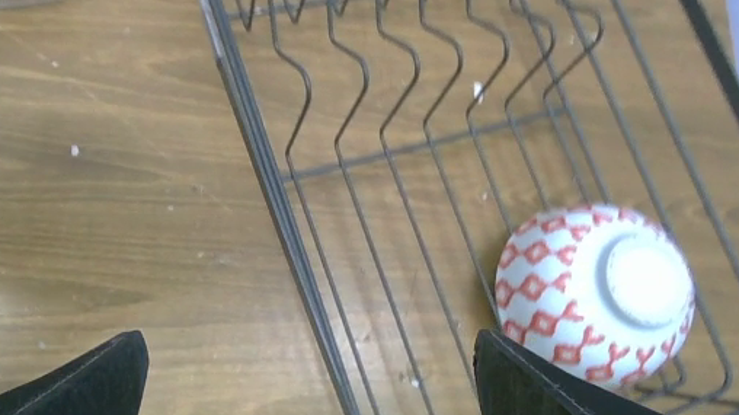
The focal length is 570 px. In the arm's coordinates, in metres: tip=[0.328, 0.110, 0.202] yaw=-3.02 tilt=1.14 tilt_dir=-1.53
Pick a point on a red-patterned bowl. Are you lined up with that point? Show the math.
Red-patterned bowl: pixel (594, 281)
Spot straight below the gripper: (263, 390)
Error right in the picture ≈ 0.168 m
Error up in the picture ≈ 0.052 m
Picture right, in the arm's axes = (cos(yaw), sin(yaw)) = (cos(-3.02), sin(-3.02)) = (-0.993, -0.121)
Picture up, in the arm's axes = (-sin(yaw), cos(yaw)) = (0.121, -0.993)
Move = error right * picture right + error up * picture up = 0.168 * (-0.993, -0.121) + 0.052 * (0.121, -0.993) = (-0.161, -0.072) m
New position = tip + move = (0.328, 0.110) + (-0.161, -0.072) = (0.167, 0.038) m
Distance to move = sqrt((-0.161)^2 + (-0.072)^2) = 0.176 m
Lined up (within 0.02 m)? 0.176 >= 0.02, so no
